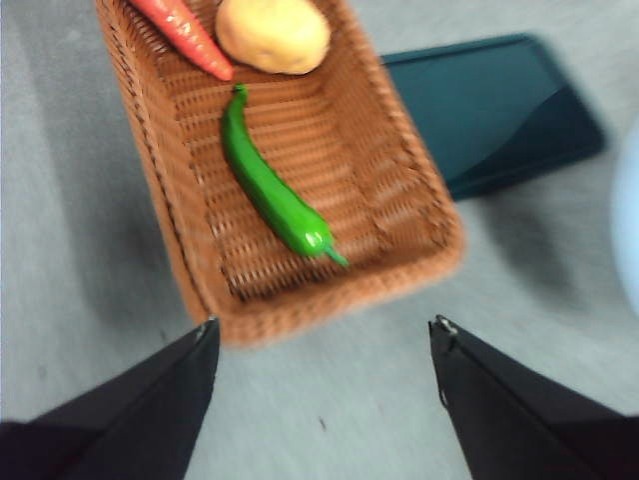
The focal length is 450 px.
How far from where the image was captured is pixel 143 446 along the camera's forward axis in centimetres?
8.7

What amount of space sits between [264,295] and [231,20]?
0.214m

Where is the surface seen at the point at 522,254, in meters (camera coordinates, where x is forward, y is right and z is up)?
(0.405, 0.174, -0.012)

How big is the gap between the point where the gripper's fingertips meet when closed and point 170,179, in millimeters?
197

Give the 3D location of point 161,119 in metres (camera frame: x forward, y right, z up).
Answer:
(0.324, -0.118, 0.086)

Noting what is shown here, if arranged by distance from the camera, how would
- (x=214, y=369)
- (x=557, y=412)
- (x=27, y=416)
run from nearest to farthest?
(x=557, y=412)
(x=214, y=369)
(x=27, y=416)

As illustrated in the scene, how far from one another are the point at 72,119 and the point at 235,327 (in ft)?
0.740

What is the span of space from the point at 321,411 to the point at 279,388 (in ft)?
0.111

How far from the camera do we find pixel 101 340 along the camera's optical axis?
0.987 feet

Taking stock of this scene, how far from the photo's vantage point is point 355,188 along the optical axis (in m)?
0.377

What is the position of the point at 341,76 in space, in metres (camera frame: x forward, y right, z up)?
(0.385, 0.013, 0.139)

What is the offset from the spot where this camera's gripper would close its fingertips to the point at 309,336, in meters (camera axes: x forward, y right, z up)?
(0.201, -0.013, -0.044)

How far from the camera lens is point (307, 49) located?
1.218 feet

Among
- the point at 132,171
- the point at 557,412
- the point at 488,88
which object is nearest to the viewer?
the point at 557,412

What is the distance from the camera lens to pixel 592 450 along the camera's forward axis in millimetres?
66

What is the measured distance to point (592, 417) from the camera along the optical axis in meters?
0.075

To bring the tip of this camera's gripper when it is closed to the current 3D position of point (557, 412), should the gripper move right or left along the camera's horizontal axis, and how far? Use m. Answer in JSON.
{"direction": "right", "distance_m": 0.040}

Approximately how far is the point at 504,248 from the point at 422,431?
0.175m

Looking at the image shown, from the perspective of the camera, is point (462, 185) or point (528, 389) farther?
point (462, 185)

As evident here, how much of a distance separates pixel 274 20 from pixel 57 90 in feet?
0.592

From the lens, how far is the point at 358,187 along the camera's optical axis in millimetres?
377

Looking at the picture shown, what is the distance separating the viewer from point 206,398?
0.385ft

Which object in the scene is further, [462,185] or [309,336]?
[462,185]

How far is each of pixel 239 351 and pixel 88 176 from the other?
17.3cm

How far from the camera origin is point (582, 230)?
43.0 cm

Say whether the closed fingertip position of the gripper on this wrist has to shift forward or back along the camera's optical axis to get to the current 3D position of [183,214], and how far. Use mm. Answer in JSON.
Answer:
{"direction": "forward", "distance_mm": 152}

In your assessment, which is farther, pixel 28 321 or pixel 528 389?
pixel 28 321
